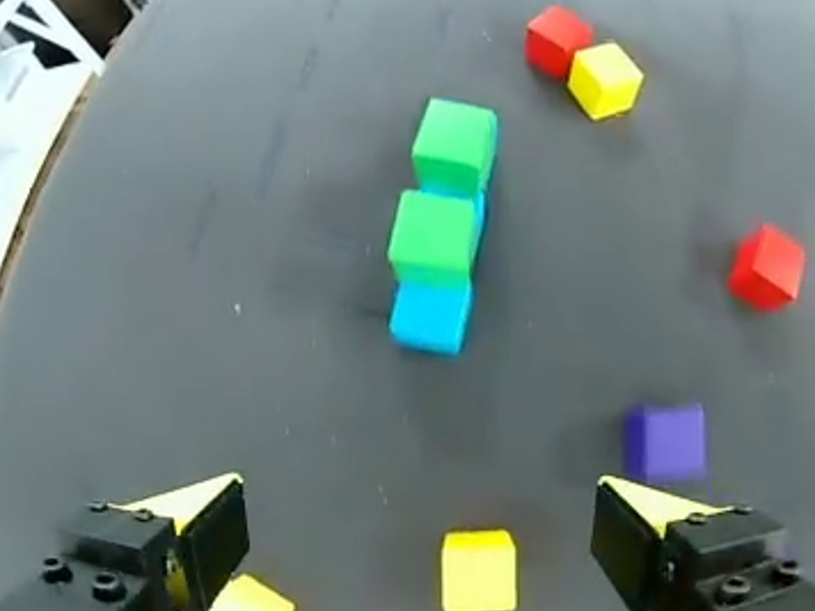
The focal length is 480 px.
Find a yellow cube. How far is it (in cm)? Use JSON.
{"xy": [479, 559], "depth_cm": 17.8}
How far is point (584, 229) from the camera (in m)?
0.241
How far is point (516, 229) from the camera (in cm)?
24.5
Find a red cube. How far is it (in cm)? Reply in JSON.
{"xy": [557, 33], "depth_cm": 24.3}
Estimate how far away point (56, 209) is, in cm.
28.9
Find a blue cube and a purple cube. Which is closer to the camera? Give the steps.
Blue cube: at (429, 314), depth ≈ 20.7 cm
Purple cube: at (662, 435), depth ≈ 18.2 cm
Comparison: 18.2 < 20.7
Closer: purple cube
